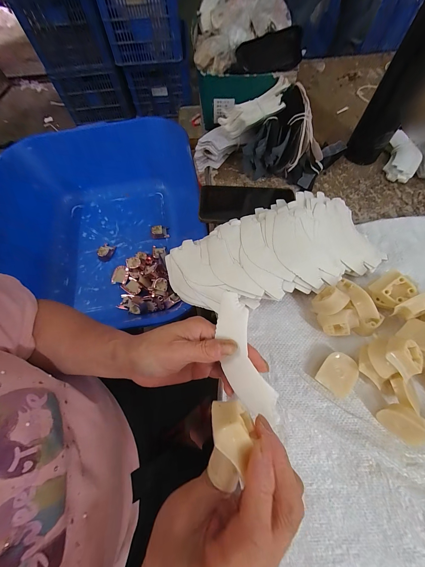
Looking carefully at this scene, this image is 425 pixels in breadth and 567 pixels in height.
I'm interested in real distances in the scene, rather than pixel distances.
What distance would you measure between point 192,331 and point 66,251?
0.64 meters

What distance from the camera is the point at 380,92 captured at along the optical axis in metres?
0.37

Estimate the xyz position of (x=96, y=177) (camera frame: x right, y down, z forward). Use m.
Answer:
(-0.360, -0.328, 0.715)

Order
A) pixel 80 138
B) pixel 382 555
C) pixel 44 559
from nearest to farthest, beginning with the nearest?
pixel 44 559 → pixel 382 555 → pixel 80 138

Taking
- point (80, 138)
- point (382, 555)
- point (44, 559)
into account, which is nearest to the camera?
point (44, 559)

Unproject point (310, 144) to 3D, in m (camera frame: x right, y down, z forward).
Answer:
(0.174, -0.245, 0.409)

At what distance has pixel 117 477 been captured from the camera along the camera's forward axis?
0.27 m

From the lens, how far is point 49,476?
7.41 inches

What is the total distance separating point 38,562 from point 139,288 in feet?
1.58

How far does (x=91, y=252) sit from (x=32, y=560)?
0.63 meters

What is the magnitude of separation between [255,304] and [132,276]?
41.2 cm

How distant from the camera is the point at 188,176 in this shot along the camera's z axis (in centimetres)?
68.4

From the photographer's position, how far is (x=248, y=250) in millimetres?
329

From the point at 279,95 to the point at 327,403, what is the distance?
1.649ft

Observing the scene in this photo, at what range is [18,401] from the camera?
18.7 cm

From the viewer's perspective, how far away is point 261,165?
0.42 meters

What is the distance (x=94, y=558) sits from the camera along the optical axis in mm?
207

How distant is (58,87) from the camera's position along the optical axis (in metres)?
1.40

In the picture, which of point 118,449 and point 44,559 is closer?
point 44,559

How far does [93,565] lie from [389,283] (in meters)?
0.42

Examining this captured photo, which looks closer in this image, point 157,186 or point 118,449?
point 118,449

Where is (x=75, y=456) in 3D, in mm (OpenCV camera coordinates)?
(-134, 169, 227)

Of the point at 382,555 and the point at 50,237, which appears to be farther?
the point at 50,237
